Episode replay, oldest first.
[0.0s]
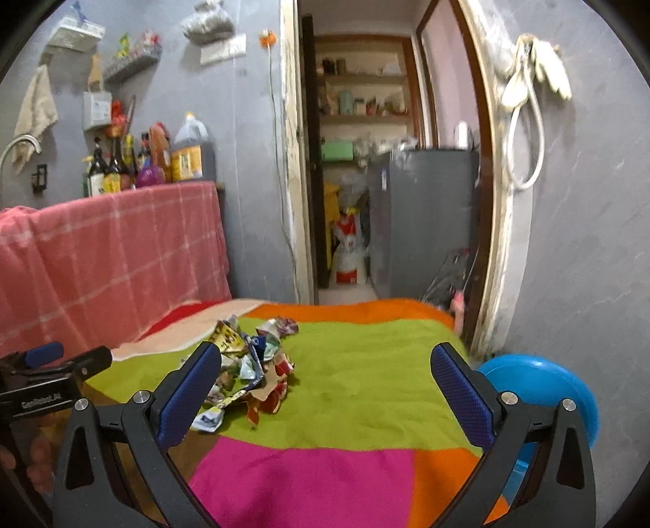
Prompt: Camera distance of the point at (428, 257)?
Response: Around 112.8cm.

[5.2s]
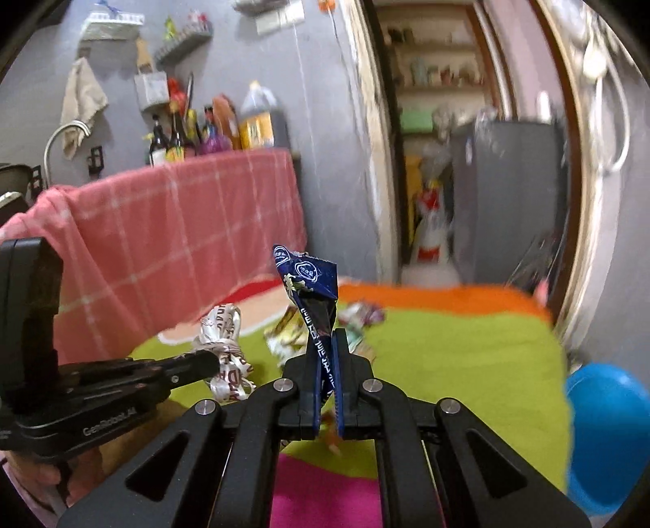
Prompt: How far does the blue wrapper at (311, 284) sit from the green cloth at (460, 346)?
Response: They're about 18.3cm apart.

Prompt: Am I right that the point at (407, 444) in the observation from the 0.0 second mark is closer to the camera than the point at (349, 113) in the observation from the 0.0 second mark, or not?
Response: yep

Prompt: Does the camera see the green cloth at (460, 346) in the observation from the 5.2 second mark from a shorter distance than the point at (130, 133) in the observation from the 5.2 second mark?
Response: yep

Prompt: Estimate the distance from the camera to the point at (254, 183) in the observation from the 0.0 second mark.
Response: Close to 71.9cm.

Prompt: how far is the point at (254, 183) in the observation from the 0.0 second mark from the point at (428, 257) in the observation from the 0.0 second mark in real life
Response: 84.5cm or so.

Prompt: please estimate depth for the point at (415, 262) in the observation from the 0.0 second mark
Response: The depth is 113.9cm.

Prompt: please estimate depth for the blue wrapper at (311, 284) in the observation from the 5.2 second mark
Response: Approximately 12.8cm.

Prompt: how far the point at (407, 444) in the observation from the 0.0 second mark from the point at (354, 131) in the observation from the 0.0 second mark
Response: Best guess: 206.9cm.

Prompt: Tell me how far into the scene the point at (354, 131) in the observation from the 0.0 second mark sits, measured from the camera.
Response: The camera is 181.7cm from the point at (354, 131) in the observation from the 0.0 second mark.

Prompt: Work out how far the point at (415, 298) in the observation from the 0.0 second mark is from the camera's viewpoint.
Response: Its depth is about 118.0cm.

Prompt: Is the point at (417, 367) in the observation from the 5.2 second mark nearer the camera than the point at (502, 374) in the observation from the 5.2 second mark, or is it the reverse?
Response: The point at (502, 374) in the observation from the 5.2 second mark is the nearer one.

